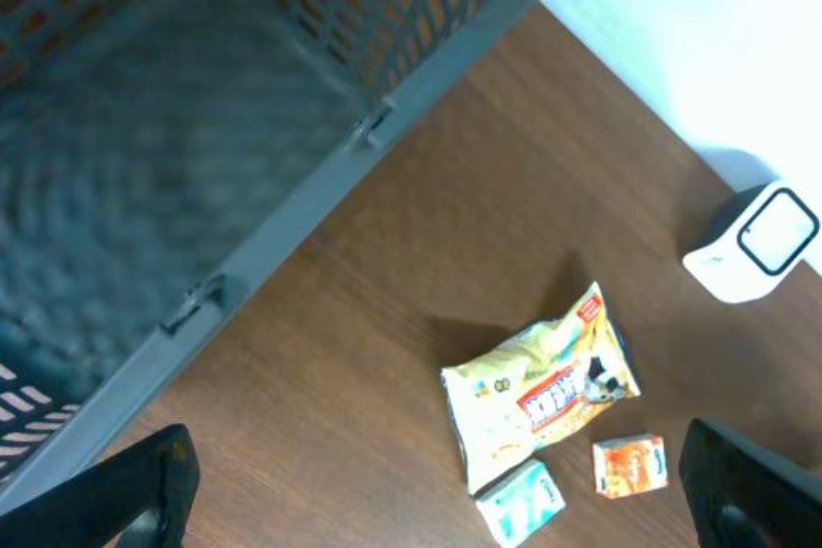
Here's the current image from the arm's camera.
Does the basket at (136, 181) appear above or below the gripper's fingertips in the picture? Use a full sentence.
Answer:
In the picture, the basket at (136, 181) is above the gripper's fingertips.
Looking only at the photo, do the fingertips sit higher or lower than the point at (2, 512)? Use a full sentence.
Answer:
In the photo, the fingertips appear higher than the point at (2, 512).
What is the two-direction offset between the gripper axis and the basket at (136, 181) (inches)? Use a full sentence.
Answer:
It's 10.1 inches to the left and 1.5 inches down in the gripper's frame.
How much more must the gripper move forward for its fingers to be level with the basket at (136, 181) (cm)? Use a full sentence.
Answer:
In the gripper's forward direction, the gap from the tips to the basket at (136, 181) measures 33.0 centimetres.
